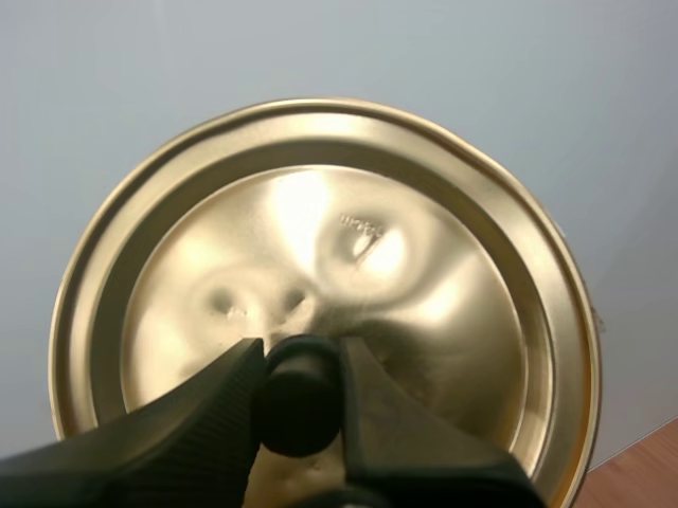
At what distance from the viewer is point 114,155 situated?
0.297 meters

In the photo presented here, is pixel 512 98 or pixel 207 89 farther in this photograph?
pixel 512 98

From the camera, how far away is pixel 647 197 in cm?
42.3

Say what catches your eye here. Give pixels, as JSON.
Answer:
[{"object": "lid", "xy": [318, 242]}]

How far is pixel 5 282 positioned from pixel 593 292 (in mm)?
555

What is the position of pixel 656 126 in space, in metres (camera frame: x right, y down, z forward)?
(0.299, -0.122, 0.394)

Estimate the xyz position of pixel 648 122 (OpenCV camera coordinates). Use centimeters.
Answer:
(28.9, -12.5, 39.0)

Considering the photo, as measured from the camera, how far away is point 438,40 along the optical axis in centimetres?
31.8

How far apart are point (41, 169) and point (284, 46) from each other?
19.4cm

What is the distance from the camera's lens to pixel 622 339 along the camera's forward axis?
0.492m

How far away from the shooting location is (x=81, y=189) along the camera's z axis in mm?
300

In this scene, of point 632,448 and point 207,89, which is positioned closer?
point 207,89

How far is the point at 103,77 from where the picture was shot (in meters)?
0.277

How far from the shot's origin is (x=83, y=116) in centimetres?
28.4

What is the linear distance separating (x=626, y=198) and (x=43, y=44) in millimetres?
512

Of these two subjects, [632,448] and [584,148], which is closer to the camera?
[584,148]

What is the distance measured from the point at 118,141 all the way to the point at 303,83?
141mm

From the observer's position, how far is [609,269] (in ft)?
1.469
